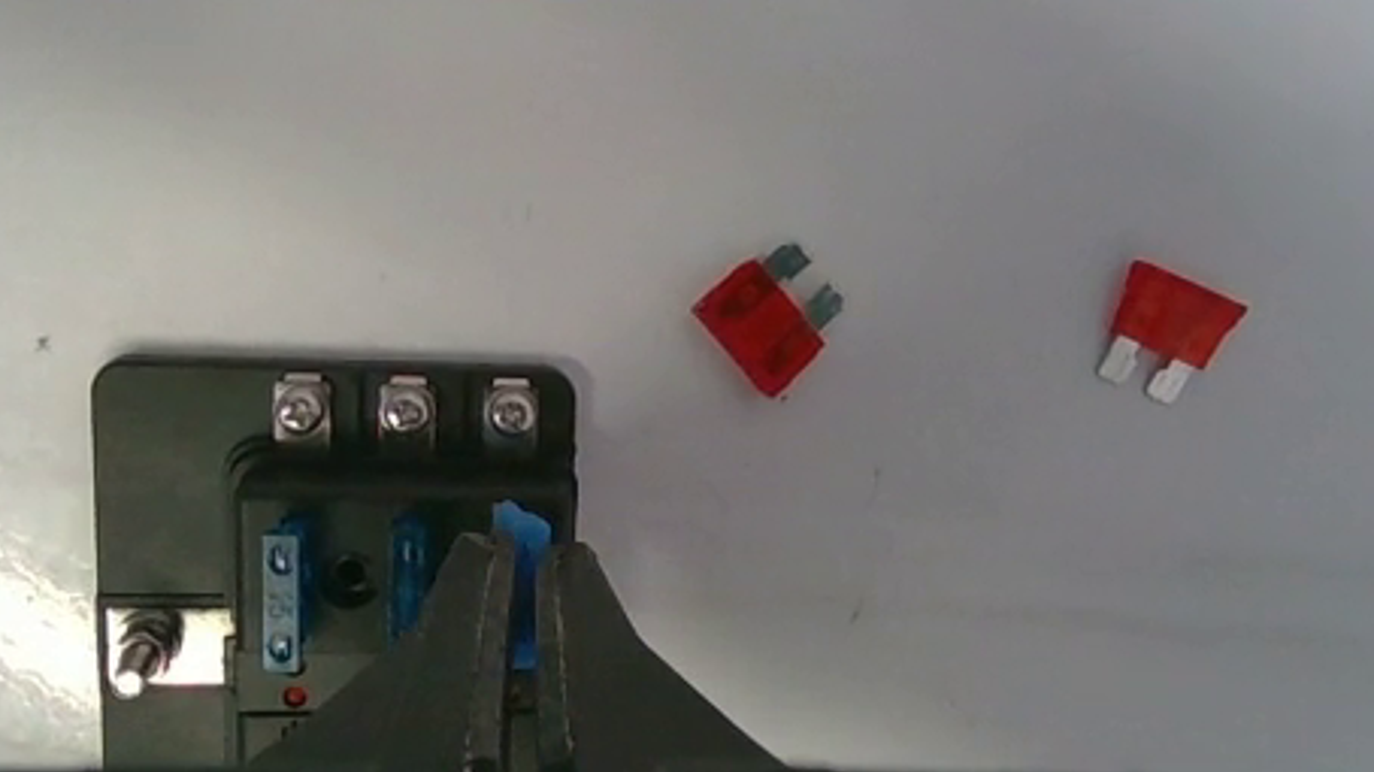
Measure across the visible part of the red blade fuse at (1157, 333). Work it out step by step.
Actual size ≈ 1.7 cm
Edges: (1115, 315), (1212, 358)
Size in the image = √((1212 − 1115)² + (358 − 315)²) = 106 px
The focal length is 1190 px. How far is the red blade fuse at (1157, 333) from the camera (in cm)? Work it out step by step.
Depth = focal length × actual size / size in the image = 1190 × 1.7 / 106 = 19.1 cm
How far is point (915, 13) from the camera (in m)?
0.177
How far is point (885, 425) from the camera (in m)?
0.188
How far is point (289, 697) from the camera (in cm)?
16.5
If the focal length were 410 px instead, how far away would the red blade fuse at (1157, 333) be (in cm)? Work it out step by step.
Depth = focal length × actual size / size in the image = 410 × 1.7 / 106 = 6.6 cm
